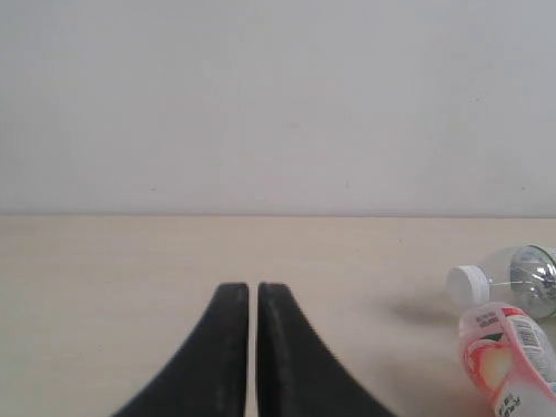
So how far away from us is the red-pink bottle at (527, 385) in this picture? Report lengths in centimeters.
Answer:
It's 32.8 centimeters away.
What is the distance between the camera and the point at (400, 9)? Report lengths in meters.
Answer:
Estimated at 0.639 meters.
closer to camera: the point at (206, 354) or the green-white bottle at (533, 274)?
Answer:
Should be the point at (206, 354).
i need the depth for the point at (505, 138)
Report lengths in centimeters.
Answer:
The point at (505, 138) sits about 73.6 centimeters away.
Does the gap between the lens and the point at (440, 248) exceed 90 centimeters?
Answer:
no
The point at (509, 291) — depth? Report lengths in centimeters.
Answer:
The point at (509, 291) sits about 52.5 centimeters away.
